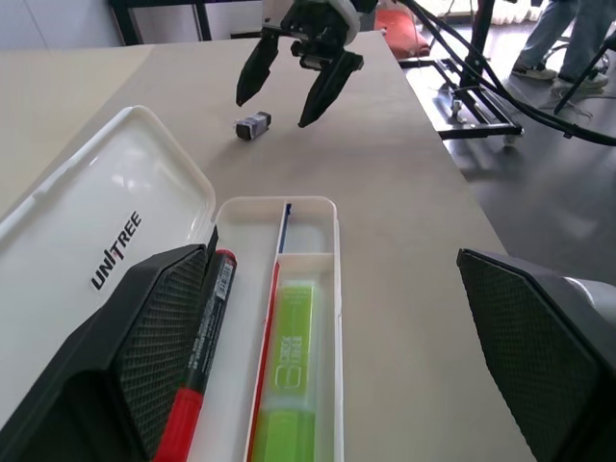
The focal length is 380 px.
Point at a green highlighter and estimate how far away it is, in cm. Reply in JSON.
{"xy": [285, 421], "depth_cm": 15.9}
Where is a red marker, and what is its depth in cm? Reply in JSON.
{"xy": [174, 447], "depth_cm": 15.8}
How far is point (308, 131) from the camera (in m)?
0.391
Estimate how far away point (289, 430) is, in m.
0.156
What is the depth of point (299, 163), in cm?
34.6
